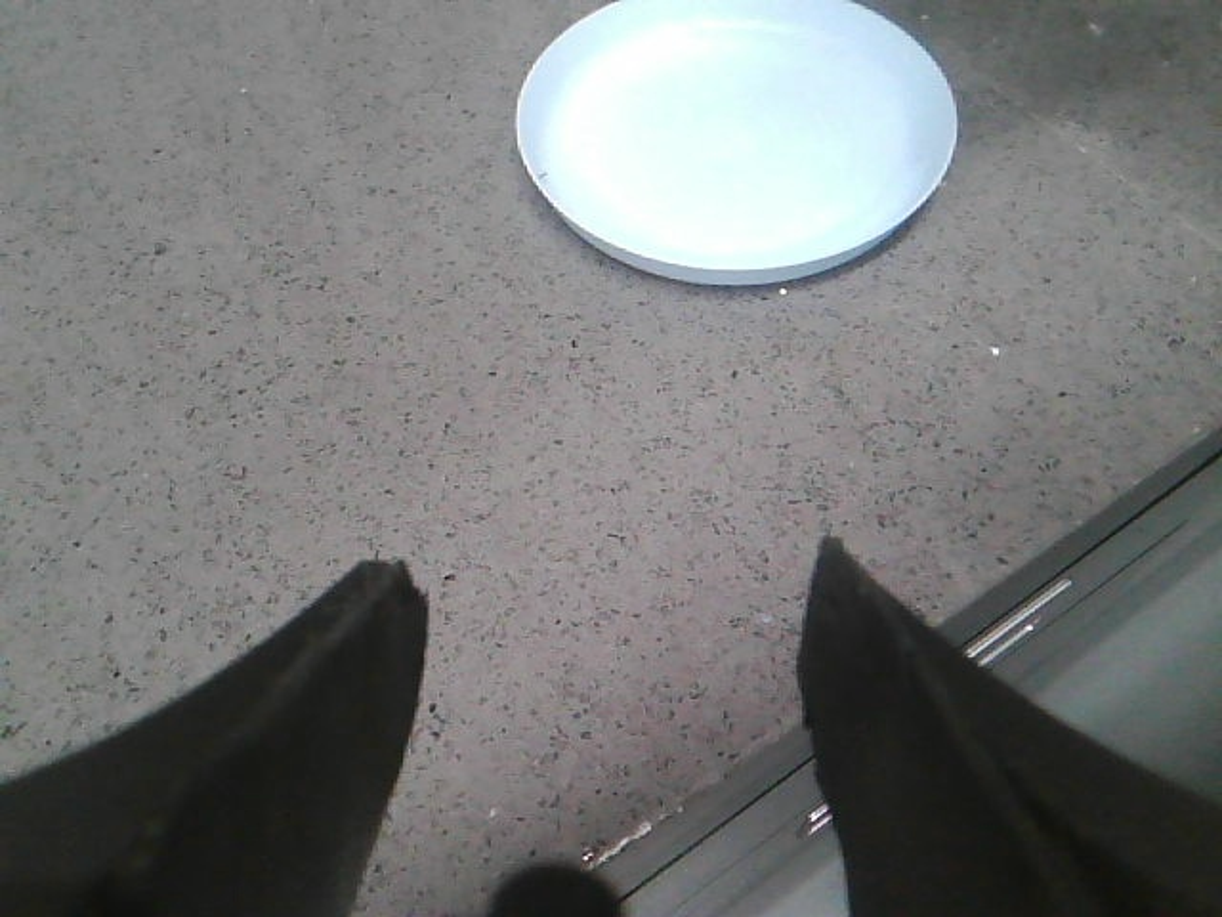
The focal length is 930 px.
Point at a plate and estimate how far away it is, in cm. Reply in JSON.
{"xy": [718, 142], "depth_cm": 40.8}
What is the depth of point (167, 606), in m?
0.304
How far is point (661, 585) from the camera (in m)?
0.300
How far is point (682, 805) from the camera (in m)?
0.264
